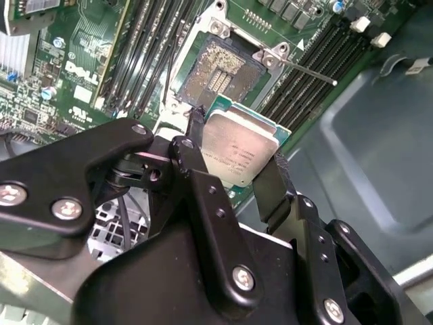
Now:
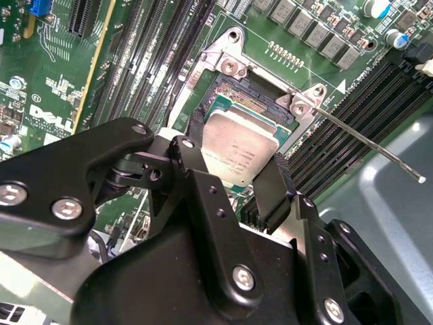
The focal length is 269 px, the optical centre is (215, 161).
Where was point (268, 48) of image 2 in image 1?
[244, 14]
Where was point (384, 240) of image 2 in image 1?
[334, 159]
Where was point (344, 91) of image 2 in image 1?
[303, 48]
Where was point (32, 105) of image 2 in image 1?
[67, 62]
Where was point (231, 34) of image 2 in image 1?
[217, 4]
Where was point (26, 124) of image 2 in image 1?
[62, 77]
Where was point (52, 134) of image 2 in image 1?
[81, 86]
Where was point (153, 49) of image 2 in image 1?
[160, 16]
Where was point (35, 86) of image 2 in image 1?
[71, 45]
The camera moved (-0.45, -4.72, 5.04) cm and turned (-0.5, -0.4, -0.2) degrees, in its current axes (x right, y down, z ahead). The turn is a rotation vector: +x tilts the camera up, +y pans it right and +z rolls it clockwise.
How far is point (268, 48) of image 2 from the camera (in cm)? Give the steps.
Same point in image 1: (244, 14)
Lens distortion: small
Without the rotation = (244, 14) rotated by (0.5, 0.4, 0.2) degrees = (247, 11)
Disparity in y = 11 - 48 = -37 px
Pixels from centre = 11 - 161 = -150 px
Depth = (focal length × move down - pixels from centre × move ahead) / disparity = (269 × (-4.72) - (-150) × 5.04) / (-37) = (-1269.68 - (-756)) / (-37) = -513.68 / (-37) = 13.9 cm
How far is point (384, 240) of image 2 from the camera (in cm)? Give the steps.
Same point in image 1: (334, 159)
Lens distortion: small
Without the rotation = (334, 159) rotated by (0.5, 0.4, 0.2) degrees = (336, 157)
Disparity in y = 157 - 240 = -83 px
Pixels from centre = 157 - 161 = -4 px
Depth = (focal length × move down - pixels from centre × move ahead) / disparity = (269 × (-4.72) - (-4) × 5.04) / (-83) = (-1269.68 - (-20.16)) / (-83) = -1249.52 / (-83) = 15.1 cm
